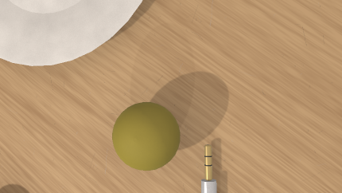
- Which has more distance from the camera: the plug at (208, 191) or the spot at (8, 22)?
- the spot at (8, 22)
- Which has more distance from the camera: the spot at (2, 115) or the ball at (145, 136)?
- the spot at (2, 115)
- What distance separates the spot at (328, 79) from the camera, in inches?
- 12.7 in
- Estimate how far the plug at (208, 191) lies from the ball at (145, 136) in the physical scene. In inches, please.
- 3.0 in
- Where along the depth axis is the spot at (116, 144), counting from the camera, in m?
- 0.316 m
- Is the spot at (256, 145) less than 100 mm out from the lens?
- no
